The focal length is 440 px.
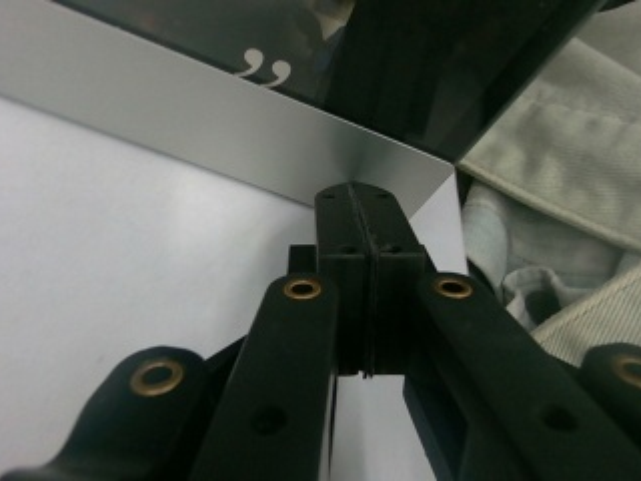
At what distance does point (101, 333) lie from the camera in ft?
0.295

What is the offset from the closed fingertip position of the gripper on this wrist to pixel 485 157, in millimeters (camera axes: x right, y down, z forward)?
(60, -28, 63)

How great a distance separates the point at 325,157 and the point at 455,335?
0.057m

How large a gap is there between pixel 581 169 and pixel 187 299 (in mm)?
136

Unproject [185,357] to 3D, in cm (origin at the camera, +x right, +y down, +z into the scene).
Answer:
(-2.0, 1.7, 6.3)

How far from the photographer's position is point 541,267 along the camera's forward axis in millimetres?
153

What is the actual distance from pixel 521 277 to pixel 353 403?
85mm

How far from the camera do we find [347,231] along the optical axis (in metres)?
0.091

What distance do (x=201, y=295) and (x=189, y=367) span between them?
40 mm

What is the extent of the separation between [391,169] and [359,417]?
2.37 inches

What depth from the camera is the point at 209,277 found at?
0.329 feet

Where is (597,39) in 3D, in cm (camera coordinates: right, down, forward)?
(11.5, -8.3, 17.8)

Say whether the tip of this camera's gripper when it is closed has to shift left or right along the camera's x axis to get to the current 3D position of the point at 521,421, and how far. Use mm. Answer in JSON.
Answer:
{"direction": "right", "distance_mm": 18}

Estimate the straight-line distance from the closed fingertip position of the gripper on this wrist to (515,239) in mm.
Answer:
97

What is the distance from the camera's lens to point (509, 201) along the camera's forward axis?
0.168 meters

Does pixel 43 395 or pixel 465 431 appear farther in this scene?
pixel 43 395

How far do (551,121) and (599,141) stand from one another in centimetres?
2.0

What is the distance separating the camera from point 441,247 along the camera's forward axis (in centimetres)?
11.4

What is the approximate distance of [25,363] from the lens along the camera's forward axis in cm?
8.4

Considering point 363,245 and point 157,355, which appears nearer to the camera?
point 157,355

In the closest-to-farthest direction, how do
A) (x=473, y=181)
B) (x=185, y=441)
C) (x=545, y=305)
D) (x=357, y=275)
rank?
1. (x=185, y=441)
2. (x=357, y=275)
3. (x=545, y=305)
4. (x=473, y=181)

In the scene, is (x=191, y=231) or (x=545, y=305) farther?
(x=545, y=305)

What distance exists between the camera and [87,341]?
0.089 metres

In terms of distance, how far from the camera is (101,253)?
9.6 centimetres

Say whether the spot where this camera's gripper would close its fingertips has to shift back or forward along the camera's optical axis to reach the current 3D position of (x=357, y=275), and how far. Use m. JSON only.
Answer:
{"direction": "back", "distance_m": 0.025}

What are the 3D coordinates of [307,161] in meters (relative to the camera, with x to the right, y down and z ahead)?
(-0.003, -0.020, 0.108)

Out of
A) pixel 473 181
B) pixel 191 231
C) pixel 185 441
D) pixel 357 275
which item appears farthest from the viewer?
pixel 473 181
